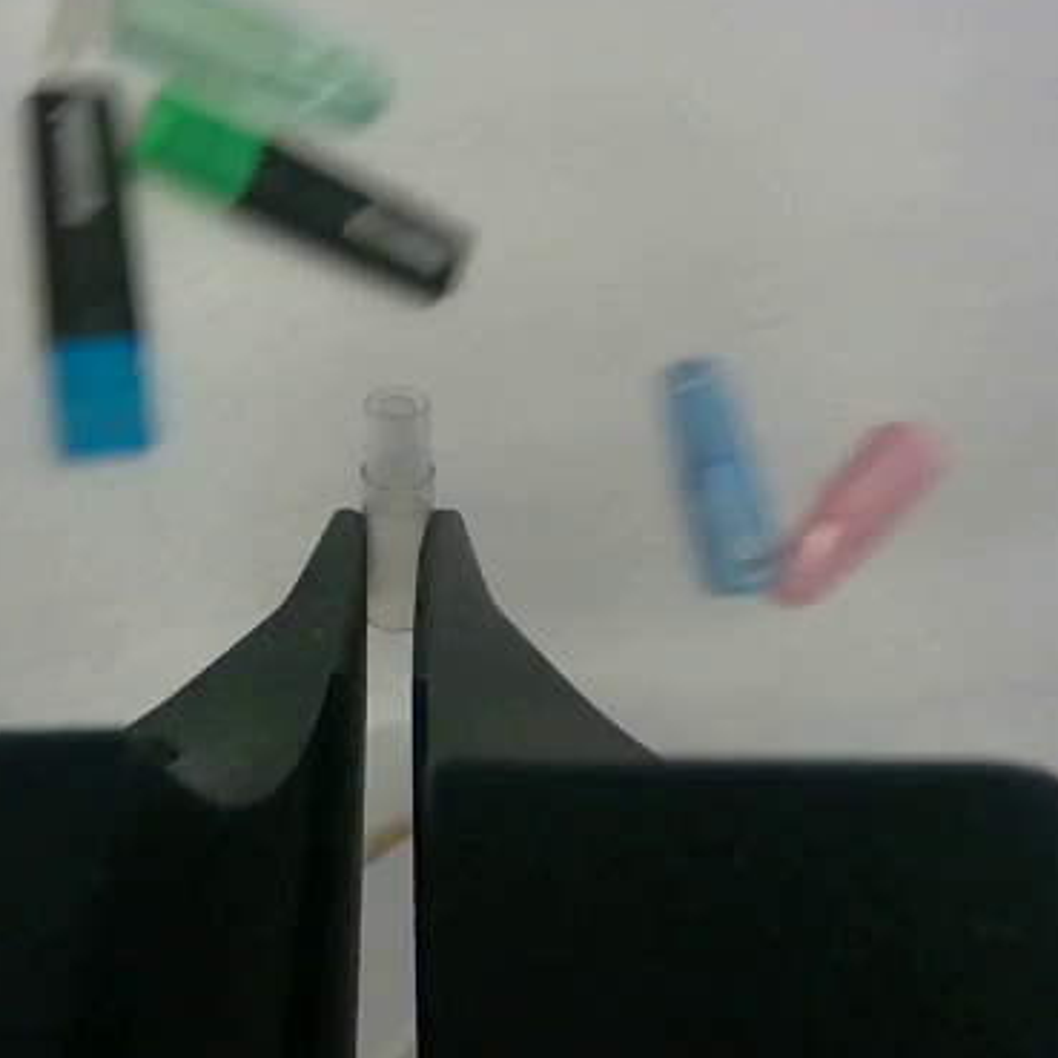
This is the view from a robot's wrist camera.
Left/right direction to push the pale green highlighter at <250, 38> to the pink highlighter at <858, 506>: right.
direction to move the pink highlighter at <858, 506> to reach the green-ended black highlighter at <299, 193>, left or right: left
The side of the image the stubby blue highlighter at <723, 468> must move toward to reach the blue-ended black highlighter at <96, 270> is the left.
